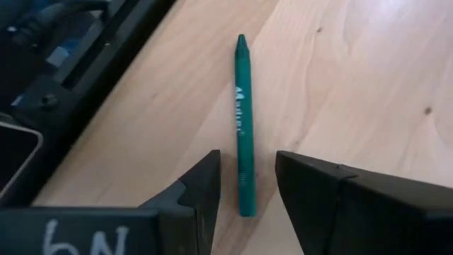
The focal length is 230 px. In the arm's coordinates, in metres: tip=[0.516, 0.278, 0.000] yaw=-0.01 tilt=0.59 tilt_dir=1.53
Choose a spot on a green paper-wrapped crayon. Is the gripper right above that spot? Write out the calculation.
Green paper-wrapped crayon: at (243, 134)
Where the gripper would land: (249, 165)
Error right in the picture ≈ -0.003 m
Error up in the picture ≈ 0.014 m
Picture right, in the arm's axes = (cos(yaw), sin(yaw)) = (cos(-0.01), sin(-0.01)) = (1.000, -0.010)
Picture up, in the arm's axes = (-sin(yaw), cos(yaw)) = (0.010, 1.000)
Move = error right × picture right + error up × picture up = -0.003 × (1.000, -0.010) + 0.014 × (0.010, 1.000) = (-0.003, 0.014) m
Goal = tip + move = (0.516, 0.278) + (-0.003, 0.014) = (0.513, 0.292) m
Distance to move = √((-0.003)² + 0.014²) = 0.014 m
Lined up (within 0.02 m)? 0.014 < 0.02, so yes
